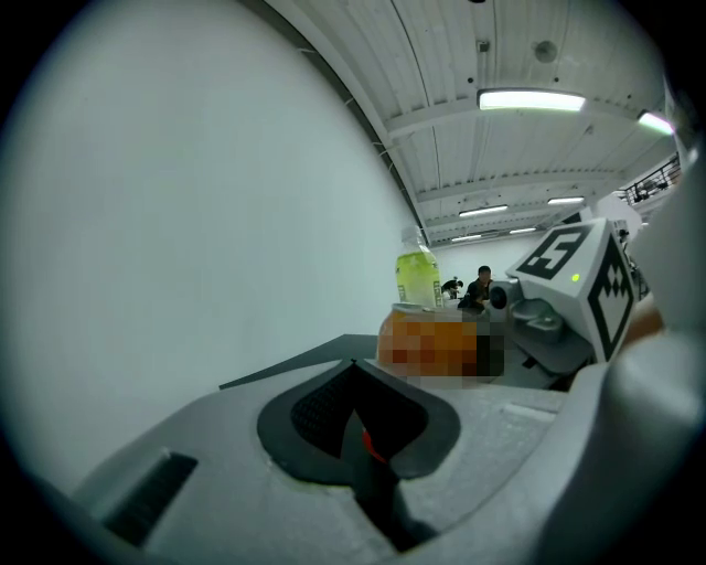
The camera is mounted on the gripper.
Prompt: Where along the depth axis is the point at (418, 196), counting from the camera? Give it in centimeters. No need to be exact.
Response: about 307 centimeters

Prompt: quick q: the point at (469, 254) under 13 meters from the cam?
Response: yes

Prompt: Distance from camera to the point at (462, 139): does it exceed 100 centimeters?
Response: yes

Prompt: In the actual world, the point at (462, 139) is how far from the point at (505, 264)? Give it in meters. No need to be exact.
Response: about 5.88 meters

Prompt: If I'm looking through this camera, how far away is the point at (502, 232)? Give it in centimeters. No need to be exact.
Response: about 498 centimeters

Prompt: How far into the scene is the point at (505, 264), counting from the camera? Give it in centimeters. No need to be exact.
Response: about 516 centimeters

